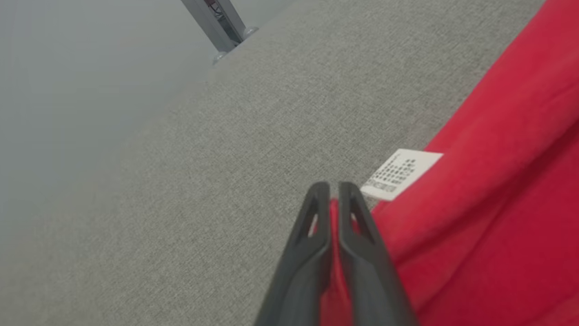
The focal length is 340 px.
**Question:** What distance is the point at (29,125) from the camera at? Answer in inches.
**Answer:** 22.1

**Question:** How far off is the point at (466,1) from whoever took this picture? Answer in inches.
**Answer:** 9.2

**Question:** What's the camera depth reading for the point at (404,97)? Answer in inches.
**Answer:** 8.2

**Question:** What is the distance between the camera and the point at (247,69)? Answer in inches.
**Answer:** 12.8

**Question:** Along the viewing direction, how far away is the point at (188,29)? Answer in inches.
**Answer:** 23.5

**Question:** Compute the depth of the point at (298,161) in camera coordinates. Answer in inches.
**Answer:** 8.6

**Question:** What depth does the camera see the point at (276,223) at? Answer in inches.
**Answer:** 7.8

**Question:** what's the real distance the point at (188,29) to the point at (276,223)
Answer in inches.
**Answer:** 19.7

